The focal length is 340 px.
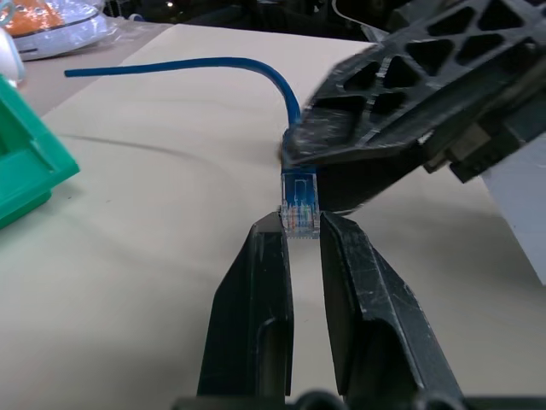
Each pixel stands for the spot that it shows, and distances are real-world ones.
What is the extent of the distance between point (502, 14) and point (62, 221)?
231mm

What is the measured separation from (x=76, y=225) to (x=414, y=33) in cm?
20.0

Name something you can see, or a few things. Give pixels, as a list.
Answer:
- blue cable [299,202]

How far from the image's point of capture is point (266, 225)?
0.085 meters

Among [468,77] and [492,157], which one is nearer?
[468,77]

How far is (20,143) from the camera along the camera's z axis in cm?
19.8

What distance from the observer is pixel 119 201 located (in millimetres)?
220

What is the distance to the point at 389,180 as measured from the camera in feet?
0.427

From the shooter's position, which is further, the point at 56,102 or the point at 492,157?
the point at 56,102

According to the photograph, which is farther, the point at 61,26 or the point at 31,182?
the point at 61,26

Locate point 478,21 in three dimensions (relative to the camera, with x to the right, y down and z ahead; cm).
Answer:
(5.9, -5.2, 9.3)

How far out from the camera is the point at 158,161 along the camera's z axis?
0.257 metres

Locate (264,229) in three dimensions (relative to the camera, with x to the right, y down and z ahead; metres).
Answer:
(-0.001, 0.005, 0.082)

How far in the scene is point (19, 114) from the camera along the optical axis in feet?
0.619

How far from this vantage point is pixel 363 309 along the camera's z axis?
61mm

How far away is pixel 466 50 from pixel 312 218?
0.062 meters

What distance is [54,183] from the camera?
202mm

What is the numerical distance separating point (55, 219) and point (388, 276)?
0.208 meters
